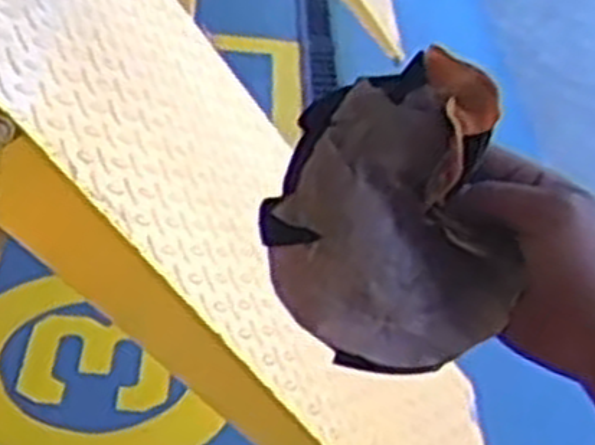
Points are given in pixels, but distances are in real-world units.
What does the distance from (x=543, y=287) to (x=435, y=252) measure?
58 millimetres

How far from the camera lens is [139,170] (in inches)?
40.58

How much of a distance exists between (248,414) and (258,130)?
452mm

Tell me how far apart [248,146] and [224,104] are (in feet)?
0.193

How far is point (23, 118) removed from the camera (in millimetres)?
883

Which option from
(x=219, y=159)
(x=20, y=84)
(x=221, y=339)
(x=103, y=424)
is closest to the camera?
(x=20, y=84)

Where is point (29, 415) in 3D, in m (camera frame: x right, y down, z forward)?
(-0.528, 0.381, 2.242)

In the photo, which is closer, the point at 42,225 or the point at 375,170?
the point at 375,170

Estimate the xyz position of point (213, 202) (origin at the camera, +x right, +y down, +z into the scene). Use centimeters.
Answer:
(-8.4, -2.0, 114.4)

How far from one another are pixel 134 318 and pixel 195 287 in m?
0.063

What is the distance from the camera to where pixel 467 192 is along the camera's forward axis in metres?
0.598

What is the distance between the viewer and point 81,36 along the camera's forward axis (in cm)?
105.2

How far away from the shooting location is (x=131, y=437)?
2.194 metres

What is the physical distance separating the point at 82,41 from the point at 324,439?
45.1 centimetres

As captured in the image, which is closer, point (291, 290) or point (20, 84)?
point (291, 290)

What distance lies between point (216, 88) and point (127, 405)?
1092 mm

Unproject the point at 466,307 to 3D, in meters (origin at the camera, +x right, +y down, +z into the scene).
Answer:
(0.088, 0.044, 0.603)

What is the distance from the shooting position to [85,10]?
3.575 feet

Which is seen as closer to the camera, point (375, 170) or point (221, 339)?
point (375, 170)

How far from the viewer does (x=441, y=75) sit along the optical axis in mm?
587

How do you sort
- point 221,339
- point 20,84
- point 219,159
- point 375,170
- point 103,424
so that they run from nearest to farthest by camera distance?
point 375,170
point 20,84
point 221,339
point 219,159
point 103,424

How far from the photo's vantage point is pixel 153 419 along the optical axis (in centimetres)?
222.5

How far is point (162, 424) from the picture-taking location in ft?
7.272
